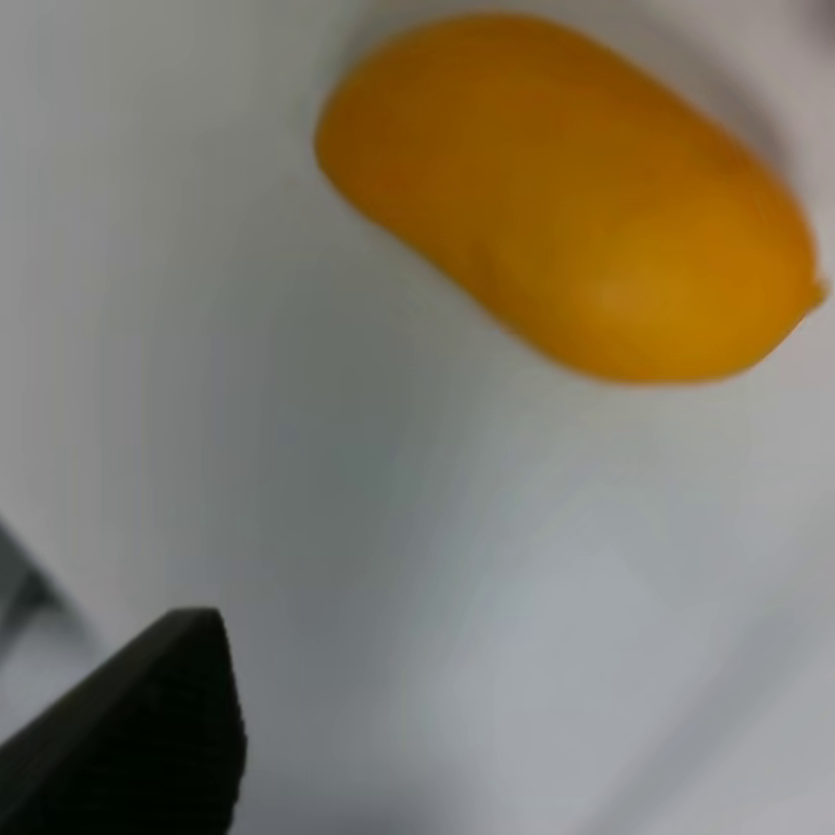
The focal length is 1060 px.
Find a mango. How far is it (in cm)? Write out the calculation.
Position in the image: (569, 199)
Edges: (382, 45), (770, 350)
Span in pixels = √((770 − 382)² + (350 − 45)²) = 494 px
Actual span ≈ 12.4 cm
Depth = focal length × actual span / span in pixels = 1060 × 12.4 / 494 = 26.6 cm
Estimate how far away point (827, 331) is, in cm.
30.8
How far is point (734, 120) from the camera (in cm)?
29.2
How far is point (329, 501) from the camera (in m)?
0.31
